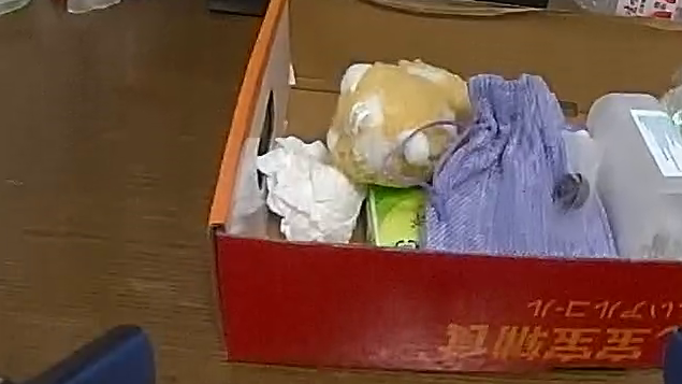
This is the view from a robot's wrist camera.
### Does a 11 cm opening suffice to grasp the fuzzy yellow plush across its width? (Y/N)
Y

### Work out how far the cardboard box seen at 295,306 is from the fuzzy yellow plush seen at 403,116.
approx. 10.1 cm

